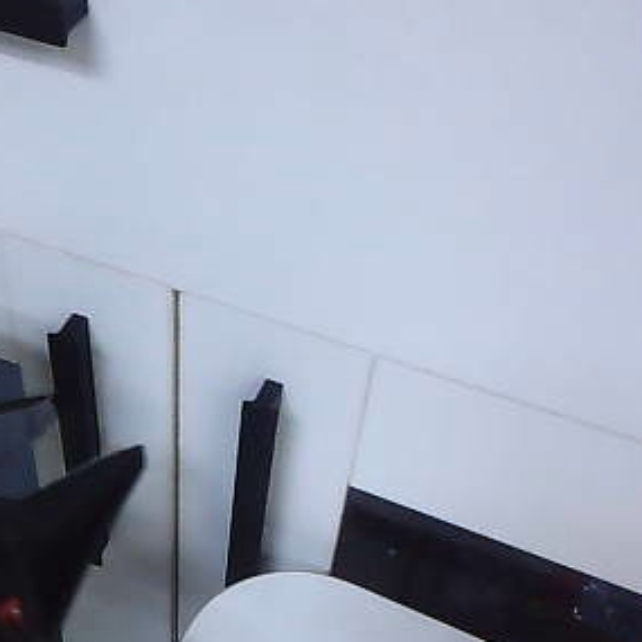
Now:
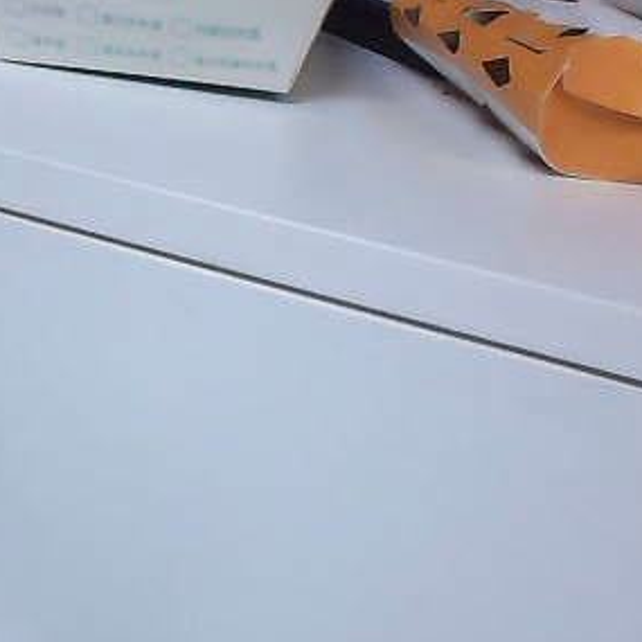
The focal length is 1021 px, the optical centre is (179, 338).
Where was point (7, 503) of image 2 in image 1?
[133, 49]
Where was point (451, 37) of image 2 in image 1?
out of view
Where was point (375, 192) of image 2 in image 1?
out of view
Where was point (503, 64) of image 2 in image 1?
out of view
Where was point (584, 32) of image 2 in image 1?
out of view
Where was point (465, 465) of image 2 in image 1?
out of view
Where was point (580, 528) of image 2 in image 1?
out of view
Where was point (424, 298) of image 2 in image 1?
out of view
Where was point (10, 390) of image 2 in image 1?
out of view
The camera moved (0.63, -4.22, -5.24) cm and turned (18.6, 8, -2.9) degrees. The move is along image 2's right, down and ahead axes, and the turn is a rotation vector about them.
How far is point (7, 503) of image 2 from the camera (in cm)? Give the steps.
Match in image 1: (133, 49)
Lens distortion: small
With the camera's turn undone = (133, 49) rotated by (-18.6, -8, 2.9) degrees = (-2, 381)
Shift in y = 381 − 503 = -122 px
Pixels from centre = 381 − 338 = 43 px
Depth = (focal length × move down − pixels from centre × move ahead) ÷ shift = (1021 × (-4.22) − 43 × (-5.24)) ÷ (-122) = (-4308.62 − (-225.32)) ÷ (-122) = -4083.3 ÷ (-122) = 33.5 cm
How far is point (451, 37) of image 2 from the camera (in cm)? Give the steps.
Match in image 1: out of view, so can't triangulate
Depth ≈ 34.7 cm
